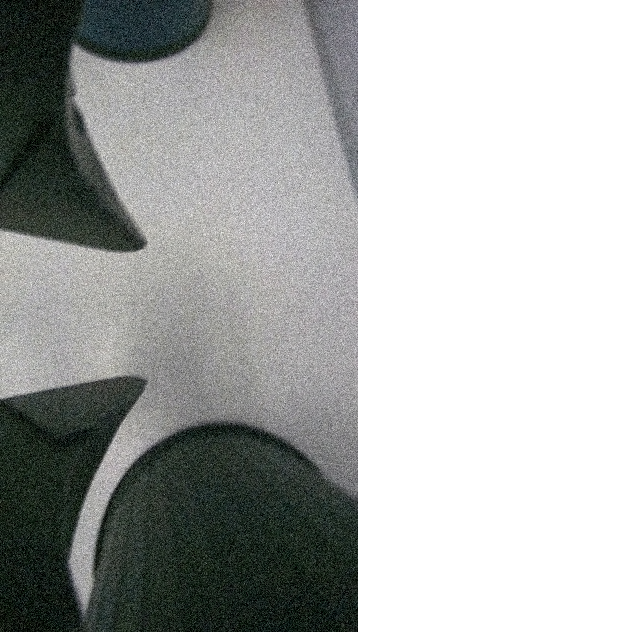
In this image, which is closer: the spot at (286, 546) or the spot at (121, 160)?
The spot at (286, 546)
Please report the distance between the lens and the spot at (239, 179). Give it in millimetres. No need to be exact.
Approx. 415mm
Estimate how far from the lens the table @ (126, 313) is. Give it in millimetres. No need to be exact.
Approx. 364mm
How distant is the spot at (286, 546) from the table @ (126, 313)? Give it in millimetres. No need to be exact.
Approx. 272mm
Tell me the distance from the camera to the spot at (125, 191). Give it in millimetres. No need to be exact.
Approx. 400mm
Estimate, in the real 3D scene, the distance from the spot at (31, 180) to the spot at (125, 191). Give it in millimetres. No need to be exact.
Approx. 353mm
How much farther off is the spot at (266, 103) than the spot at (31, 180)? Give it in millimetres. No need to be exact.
Approx. 376mm
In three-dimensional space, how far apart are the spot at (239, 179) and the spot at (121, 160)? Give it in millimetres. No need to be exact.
Approx. 154mm
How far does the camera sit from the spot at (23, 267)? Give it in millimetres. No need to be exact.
Approx. 370mm
